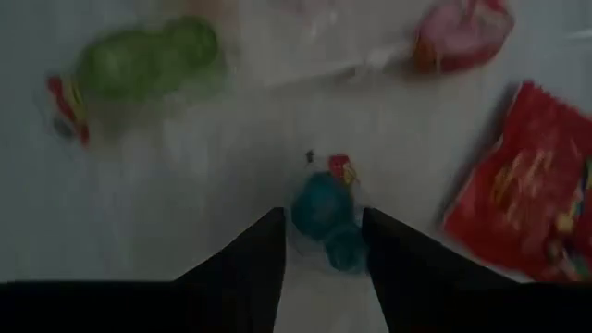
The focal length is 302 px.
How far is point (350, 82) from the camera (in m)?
0.117
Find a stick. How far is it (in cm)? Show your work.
Location: (462, 33)
Edges: (415, 37), (506, 37)
Size in pixels = 506 - 415 = 91 px
Physical size ≈ 2.9 cm
Distance from the camera = focal length * physical size / size in pixels = 302 * 2.9 / 91 = 9.6 cm
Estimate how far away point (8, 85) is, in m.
0.103
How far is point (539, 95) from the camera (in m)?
0.121
